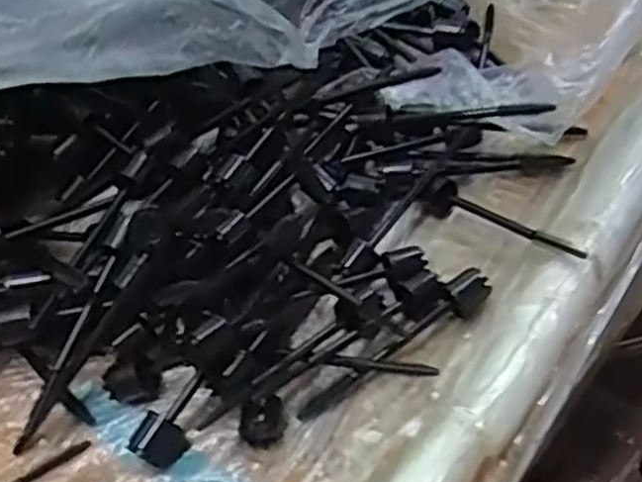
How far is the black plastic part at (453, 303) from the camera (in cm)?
27.6
